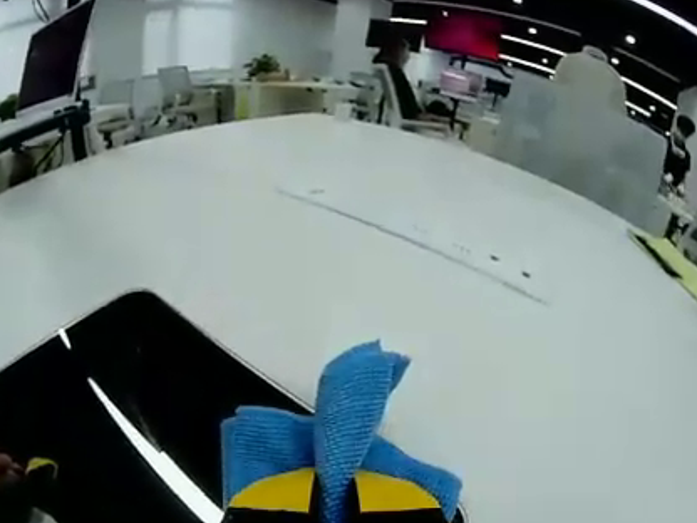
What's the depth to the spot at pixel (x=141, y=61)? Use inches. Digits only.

135.5

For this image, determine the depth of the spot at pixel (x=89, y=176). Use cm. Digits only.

42.2

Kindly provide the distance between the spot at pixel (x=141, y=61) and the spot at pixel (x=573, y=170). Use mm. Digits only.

4795

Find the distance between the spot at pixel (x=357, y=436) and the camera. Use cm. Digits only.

10.6

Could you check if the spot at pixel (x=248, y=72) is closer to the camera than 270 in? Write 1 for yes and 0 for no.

1

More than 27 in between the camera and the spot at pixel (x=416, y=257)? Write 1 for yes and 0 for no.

0

